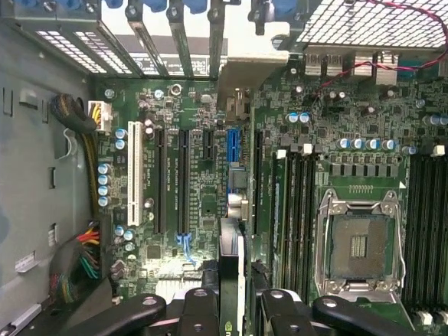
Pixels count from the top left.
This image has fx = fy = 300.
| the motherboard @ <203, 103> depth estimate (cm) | 25.9 |
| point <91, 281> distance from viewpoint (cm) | 22.7 |
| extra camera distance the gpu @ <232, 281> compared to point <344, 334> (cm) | 3.6 |
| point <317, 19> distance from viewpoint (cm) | 18.7 |
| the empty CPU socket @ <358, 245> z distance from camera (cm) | 26.9 |
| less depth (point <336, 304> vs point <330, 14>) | point <336, 304> |
